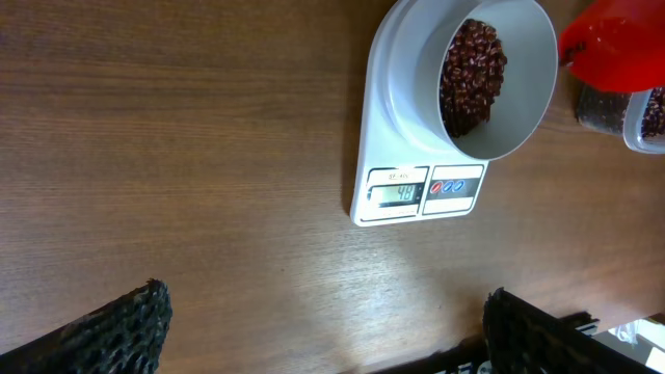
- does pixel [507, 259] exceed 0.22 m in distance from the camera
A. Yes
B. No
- A
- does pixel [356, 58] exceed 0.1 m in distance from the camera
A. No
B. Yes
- B
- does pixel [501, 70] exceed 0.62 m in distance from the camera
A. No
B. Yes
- A
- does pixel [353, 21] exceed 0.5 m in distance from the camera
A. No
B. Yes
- A
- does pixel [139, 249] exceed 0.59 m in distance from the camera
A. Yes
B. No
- B
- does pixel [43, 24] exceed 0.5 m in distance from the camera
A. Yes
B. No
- B
